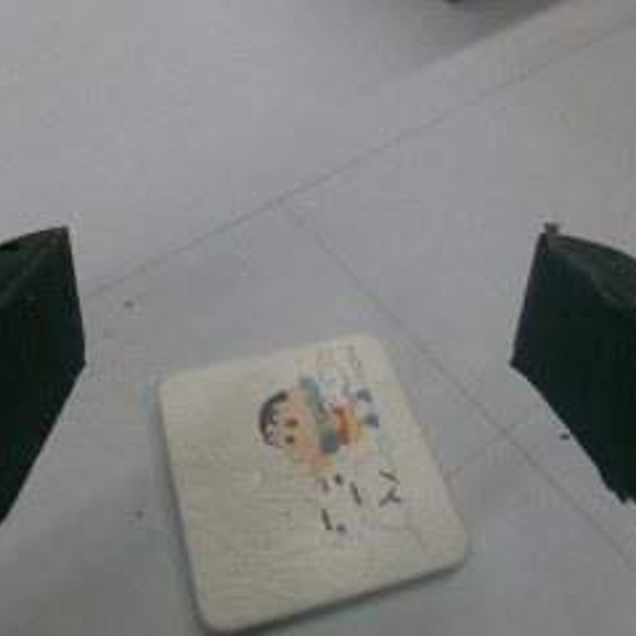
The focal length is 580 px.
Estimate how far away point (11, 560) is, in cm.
12.5
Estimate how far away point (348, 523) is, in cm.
12.5
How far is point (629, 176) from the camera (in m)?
0.189
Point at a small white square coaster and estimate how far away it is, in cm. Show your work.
Position in the image: (311, 478)
Opposite edges: (283, 350), (338, 601)
Apparent span = √((338 - 283)² + (601 - 350)²) = 257 px
Actual span ≈ 5.9 cm
Distance = focal length · actual span / apparent span = 580 · 5.9 / 257 = 13.3 cm
